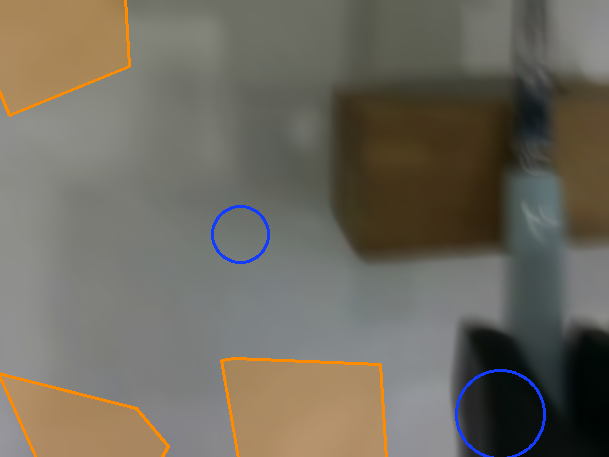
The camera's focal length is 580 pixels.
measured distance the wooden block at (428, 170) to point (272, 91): 3.6 cm
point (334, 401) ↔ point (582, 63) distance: 9.6 cm
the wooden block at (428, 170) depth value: 10.9 cm
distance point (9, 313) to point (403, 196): 8.7 cm
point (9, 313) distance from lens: 12.6 cm
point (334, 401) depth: 14.5 cm
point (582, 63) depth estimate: 12.8 cm
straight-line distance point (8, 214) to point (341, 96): 7.2 cm
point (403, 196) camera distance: 11.0 cm
